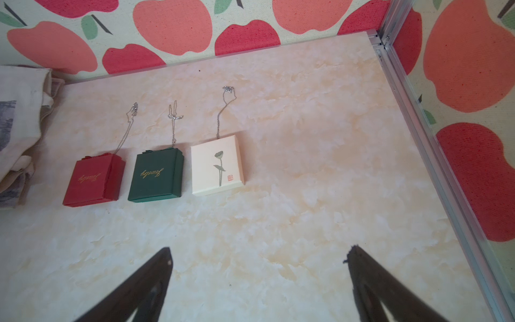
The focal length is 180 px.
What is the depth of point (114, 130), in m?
0.434
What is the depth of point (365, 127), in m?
0.352
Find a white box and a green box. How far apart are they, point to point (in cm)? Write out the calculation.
White box: pixel (215, 156), depth ≈ 32.9 cm
Green box: pixel (156, 183), depth ≈ 32.3 cm
Offset in the image plane ≈ 11.5 cm
Depth offset = 32.9 − 32.3 = 0.6 cm
Distance = √(offset in the image plane² + depth offset²) = √(11.5² + 0.6²) = 11.5 cm
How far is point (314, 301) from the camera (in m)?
0.257
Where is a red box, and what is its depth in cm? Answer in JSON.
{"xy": [95, 181], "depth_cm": 34.4}
